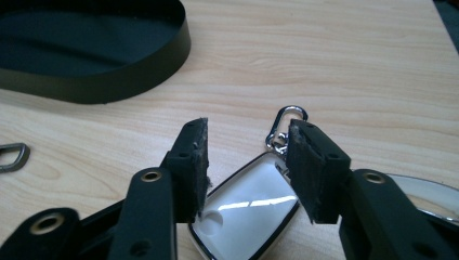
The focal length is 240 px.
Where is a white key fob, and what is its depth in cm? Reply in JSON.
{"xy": [249, 211], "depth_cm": 12.5}
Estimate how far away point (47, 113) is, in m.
0.194
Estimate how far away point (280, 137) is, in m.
0.163
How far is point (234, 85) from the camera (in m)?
0.203
